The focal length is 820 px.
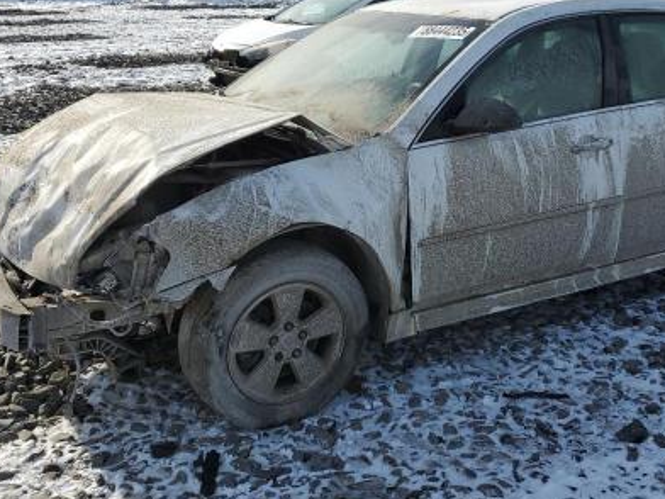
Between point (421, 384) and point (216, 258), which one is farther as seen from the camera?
point (421, 384)

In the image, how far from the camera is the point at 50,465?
3340 mm

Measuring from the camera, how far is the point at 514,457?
10.6 ft

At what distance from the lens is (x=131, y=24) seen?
23271 millimetres

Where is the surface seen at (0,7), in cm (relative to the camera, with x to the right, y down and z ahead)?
(-1164, -856, 2981)

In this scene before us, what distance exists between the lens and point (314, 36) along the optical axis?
15.6ft

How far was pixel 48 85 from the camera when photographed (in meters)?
12.1

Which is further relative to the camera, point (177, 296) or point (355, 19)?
point (355, 19)

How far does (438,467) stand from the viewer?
10.5ft

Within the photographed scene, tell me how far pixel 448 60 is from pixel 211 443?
77.1 inches

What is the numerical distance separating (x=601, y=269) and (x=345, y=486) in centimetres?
179

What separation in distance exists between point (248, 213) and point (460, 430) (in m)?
1.27

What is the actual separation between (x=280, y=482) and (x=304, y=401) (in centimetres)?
44

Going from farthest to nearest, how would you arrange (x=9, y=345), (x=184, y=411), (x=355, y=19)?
1. (x=355, y=19)
2. (x=184, y=411)
3. (x=9, y=345)

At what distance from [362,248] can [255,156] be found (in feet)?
2.00

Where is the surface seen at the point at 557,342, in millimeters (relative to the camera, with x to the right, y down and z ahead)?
(1161, 479, 4156)

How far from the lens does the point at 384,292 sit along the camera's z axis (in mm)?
3535

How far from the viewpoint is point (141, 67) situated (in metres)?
14.2

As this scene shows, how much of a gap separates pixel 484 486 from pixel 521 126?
1596mm

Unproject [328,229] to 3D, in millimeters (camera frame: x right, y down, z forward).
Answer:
(-15, -82, 3400)

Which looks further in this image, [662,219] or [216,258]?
[662,219]

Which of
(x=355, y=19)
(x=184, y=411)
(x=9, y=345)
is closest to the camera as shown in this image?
(x=9, y=345)

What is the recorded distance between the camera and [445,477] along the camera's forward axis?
3.14 m
